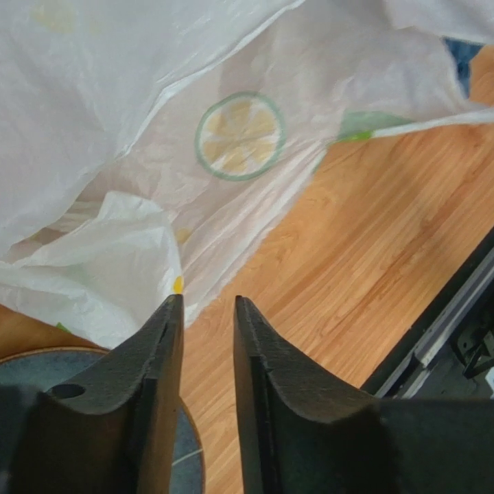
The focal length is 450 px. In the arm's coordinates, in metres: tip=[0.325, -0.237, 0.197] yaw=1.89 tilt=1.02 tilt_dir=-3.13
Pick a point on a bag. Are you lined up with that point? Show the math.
Bag: at (75, 133)
Going straight down, the gripper lands at: (113, 296)
Error right in the picture ≈ -0.035 m
Error up in the picture ≈ 0.073 m
Picture right, in the arm's axes = (cos(yaw), sin(yaw)) = (cos(1.89), sin(1.89)) = (-0.314, 0.949)
Picture up, in the arm's axes = (-sin(yaw), cos(yaw)) = (-0.949, -0.314)
Move = error right × picture right + error up × picture up = -0.035 × (-0.314, 0.949) + 0.073 × (-0.949, -0.314) = (-0.058, -0.056) m
Goal = tip + move = (0.325, -0.237) + (-0.058, -0.056) = (0.267, -0.293) m
Length of the move = √((-0.058)² + (-0.056)²) = 0.081 m
Lined up (within 0.02 m)? 0.081 ≥ 0.02, so no
